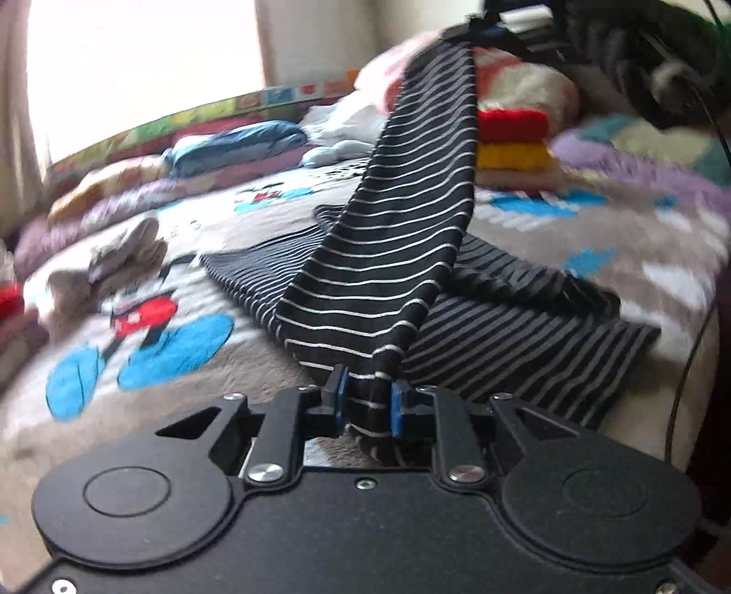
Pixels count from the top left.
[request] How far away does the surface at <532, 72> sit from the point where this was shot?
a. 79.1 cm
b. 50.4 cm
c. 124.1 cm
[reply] a
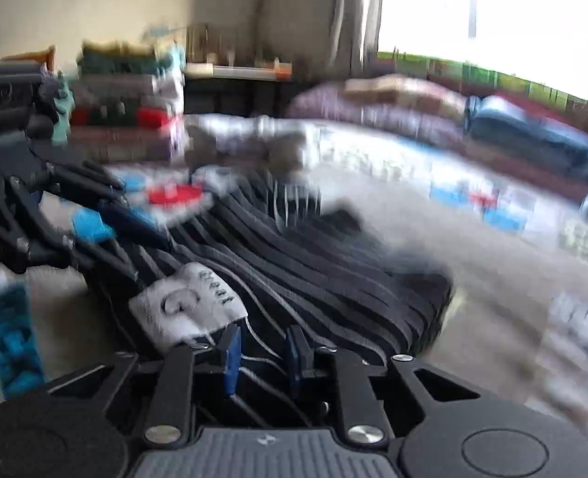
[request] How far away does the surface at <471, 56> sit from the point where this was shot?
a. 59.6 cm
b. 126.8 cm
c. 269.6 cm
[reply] b
